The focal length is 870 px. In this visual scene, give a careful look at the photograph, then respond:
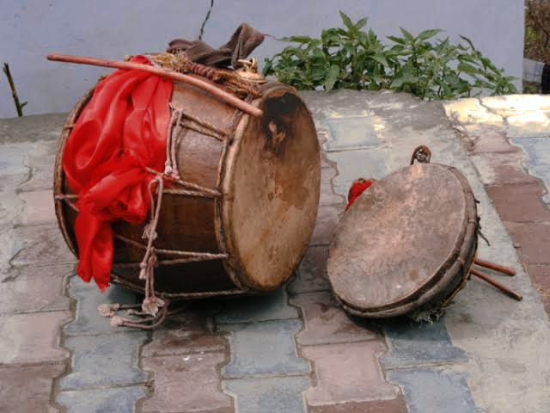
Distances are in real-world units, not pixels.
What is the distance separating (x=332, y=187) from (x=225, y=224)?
1461 millimetres

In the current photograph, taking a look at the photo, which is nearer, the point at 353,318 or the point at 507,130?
the point at 353,318

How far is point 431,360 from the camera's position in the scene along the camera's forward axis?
3.13 meters

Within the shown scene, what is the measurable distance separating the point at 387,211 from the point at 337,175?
105cm

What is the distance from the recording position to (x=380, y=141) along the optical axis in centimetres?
479

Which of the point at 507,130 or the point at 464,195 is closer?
the point at 464,195

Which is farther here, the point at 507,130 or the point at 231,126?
the point at 507,130

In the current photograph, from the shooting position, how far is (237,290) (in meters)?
3.23

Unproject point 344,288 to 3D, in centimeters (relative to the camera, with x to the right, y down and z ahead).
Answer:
(26, 31, 331)

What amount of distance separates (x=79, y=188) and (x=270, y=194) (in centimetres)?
70

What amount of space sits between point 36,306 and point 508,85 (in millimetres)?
3515

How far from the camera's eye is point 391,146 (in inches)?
186

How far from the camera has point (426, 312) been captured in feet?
10.4

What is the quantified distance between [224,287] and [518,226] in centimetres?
151

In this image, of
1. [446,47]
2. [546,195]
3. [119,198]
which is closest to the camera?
[119,198]

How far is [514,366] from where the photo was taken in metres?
3.08

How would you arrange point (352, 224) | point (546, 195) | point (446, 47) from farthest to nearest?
point (446, 47), point (546, 195), point (352, 224)

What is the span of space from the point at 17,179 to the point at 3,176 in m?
0.09

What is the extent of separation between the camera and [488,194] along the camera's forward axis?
4.25 m

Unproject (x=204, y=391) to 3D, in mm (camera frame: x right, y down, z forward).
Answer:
(-243, 640, 3029)

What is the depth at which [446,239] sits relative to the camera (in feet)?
10.3

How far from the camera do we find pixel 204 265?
10.2 feet

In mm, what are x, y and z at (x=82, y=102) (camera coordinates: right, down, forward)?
(-717, -385, 3242)
